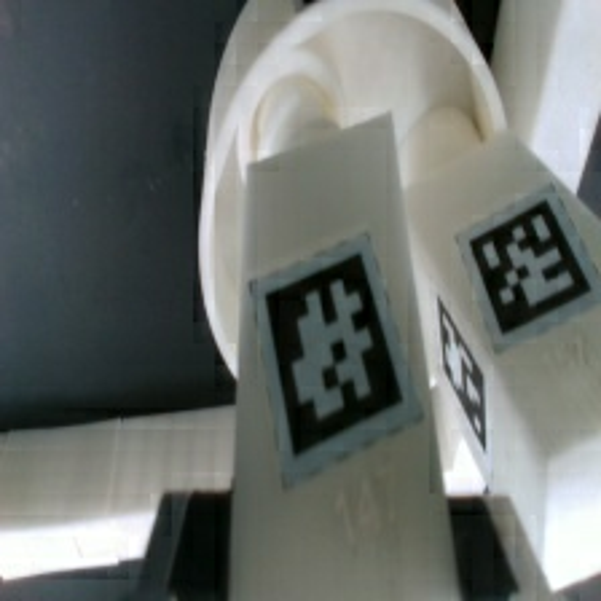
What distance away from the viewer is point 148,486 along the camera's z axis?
0.602ft

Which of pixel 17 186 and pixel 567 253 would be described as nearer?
pixel 567 253

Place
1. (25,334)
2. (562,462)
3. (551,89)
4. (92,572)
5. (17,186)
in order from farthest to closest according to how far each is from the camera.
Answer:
(92,572)
(25,334)
(17,186)
(551,89)
(562,462)

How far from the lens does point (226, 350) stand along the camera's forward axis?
14.9 centimetres

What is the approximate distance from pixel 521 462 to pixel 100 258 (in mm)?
149

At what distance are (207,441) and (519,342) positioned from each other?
13.7 cm

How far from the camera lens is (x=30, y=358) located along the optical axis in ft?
0.596

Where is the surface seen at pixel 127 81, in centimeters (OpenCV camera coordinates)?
(-5.9, -4.0, 14.1)

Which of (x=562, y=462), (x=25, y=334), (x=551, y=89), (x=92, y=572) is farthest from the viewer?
(x=92, y=572)

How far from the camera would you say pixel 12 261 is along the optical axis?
162mm

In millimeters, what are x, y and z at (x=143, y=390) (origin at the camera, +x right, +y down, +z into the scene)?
(-75, 25, 196)

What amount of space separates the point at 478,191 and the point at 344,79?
4.5 centimetres

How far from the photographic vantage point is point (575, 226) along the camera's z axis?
0.341 ft

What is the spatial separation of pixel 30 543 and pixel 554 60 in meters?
0.218

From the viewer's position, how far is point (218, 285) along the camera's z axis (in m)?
0.142

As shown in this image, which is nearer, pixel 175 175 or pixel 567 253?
pixel 567 253

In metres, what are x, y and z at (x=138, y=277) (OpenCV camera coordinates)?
(-0.067, -0.004, 0.172)

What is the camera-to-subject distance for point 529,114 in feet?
0.420

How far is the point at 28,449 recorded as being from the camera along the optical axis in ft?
0.624

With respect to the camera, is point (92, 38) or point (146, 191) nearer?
point (92, 38)

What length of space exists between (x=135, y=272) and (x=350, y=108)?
93mm

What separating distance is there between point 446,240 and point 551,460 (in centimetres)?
4.4

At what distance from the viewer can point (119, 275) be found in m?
0.170
